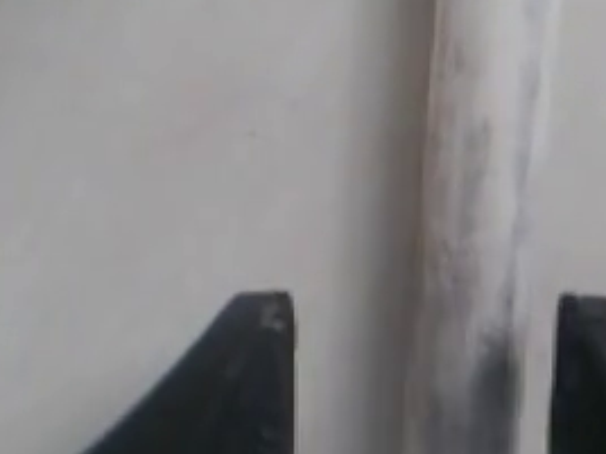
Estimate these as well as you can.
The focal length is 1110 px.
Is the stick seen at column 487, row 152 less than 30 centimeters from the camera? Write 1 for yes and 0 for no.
1

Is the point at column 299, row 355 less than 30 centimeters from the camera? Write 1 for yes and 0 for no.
1

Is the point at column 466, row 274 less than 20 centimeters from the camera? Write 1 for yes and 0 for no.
1

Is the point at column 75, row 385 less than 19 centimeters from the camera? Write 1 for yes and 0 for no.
1

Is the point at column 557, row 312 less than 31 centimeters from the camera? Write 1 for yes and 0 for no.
1

